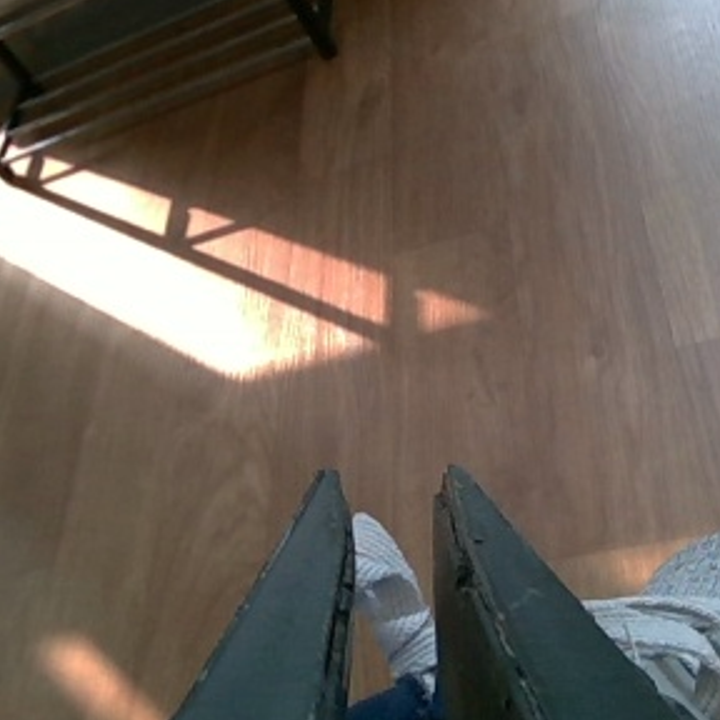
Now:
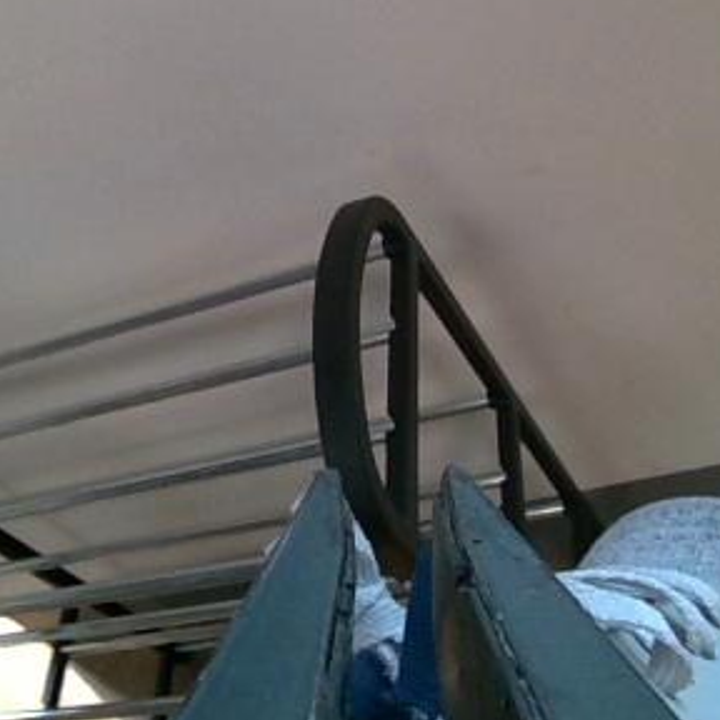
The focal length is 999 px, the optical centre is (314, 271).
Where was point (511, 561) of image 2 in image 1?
on the gripper
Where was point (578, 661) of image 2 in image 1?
on the gripper
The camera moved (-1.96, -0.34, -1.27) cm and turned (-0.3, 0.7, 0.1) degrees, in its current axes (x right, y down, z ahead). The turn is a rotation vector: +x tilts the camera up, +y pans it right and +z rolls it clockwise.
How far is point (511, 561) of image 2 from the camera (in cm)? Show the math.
In image 1: it moves with the camera, so can't triangulate
Depth ≈ 8.3 cm
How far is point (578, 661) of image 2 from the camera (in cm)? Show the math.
In image 1: it moves with the camera, so can't triangulate
Depth ≈ 7.2 cm
